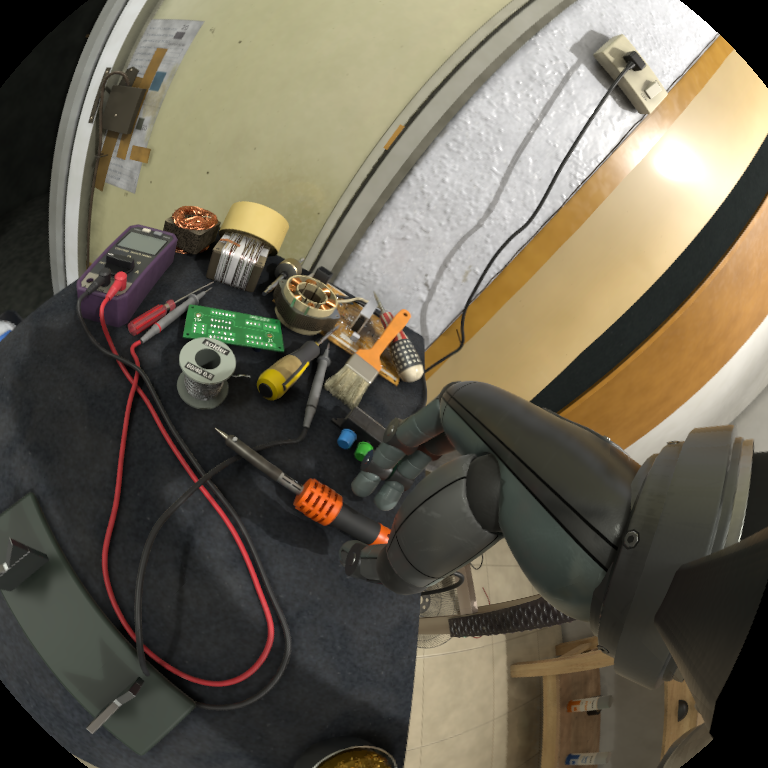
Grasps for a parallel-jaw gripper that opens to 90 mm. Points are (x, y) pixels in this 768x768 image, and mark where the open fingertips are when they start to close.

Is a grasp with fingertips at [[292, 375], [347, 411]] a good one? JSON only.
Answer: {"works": false, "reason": "finger_hits_object"}

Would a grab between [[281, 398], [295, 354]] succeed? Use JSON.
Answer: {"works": false, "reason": "too_narrow"}

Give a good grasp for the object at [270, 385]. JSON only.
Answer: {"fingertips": [[271, 358], [308, 387]]}

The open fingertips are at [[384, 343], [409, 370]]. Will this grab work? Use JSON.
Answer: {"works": false, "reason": "too_narrow"}

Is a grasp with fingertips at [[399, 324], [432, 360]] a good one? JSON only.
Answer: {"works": false, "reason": "slips"}

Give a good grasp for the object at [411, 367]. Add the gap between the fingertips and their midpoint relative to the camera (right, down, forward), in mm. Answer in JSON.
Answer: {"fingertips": [[348, 344], [387, 390]], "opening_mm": 68, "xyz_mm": [-18, -18, 320]}

